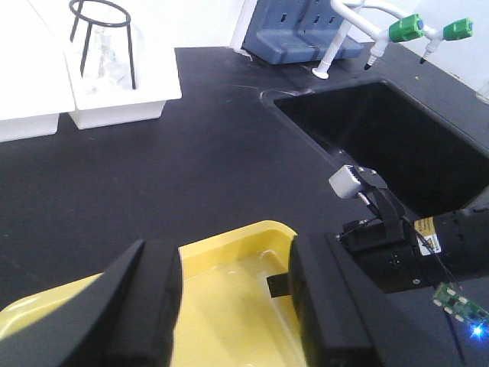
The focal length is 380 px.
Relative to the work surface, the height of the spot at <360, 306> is 11.9 inches.
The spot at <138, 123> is 0.0 inches above the work surface.
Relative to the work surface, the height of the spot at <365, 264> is 5.3 inches.
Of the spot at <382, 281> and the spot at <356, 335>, the spot at <356, 335> is higher.
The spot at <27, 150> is 0.0 inches above the work surface.
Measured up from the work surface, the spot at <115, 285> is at 11.2 inches.
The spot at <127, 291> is 11.0 inches above the work surface.
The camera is 14.5 inches above the work surface.
